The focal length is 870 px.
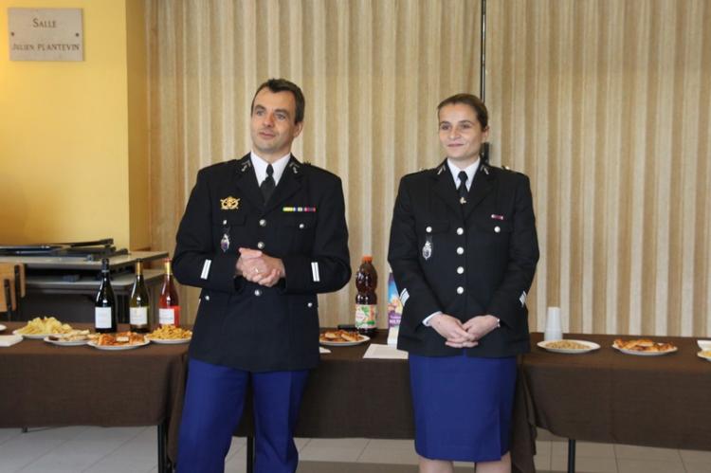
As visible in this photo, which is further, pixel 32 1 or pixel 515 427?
pixel 32 1

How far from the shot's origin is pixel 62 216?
19.2 ft

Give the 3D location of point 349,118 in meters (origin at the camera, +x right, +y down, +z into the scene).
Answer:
(-0.04, -0.84, 6.19)

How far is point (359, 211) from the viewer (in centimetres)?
623

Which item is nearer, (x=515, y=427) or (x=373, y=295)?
(x=515, y=427)

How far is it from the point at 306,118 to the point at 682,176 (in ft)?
8.65

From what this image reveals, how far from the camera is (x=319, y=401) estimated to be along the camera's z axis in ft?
10.2

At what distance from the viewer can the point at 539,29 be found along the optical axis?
19.6 feet

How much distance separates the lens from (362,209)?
6.22 m

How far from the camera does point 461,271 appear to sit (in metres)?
2.78

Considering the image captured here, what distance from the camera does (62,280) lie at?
16.1 feet

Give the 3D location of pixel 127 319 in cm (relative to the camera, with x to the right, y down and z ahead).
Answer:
(-131, 48, 497)

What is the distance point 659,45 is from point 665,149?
0.70 m

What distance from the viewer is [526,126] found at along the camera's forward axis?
601 centimetres

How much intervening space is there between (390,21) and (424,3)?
0.27 metres

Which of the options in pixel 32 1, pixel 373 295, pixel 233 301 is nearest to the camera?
pixel 233 301

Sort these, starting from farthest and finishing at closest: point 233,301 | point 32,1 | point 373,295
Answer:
point 32,1 → point 373,295 → point 233,301

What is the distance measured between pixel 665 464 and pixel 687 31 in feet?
9.97

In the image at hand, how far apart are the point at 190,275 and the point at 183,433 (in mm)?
505

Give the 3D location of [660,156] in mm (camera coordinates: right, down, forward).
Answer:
(2078, -543, 5906)

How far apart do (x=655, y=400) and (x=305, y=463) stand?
1900mm

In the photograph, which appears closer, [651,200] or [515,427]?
[515,427]

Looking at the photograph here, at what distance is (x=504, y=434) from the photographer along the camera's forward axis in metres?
2.80
